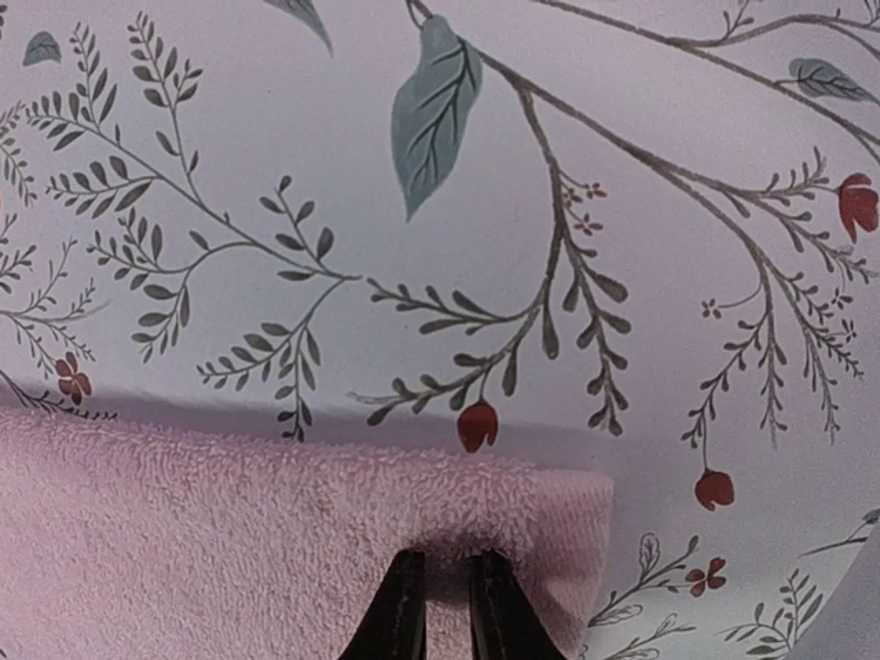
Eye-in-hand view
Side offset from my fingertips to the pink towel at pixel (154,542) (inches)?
2.9 in left.
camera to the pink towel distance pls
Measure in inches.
~3.6 in.
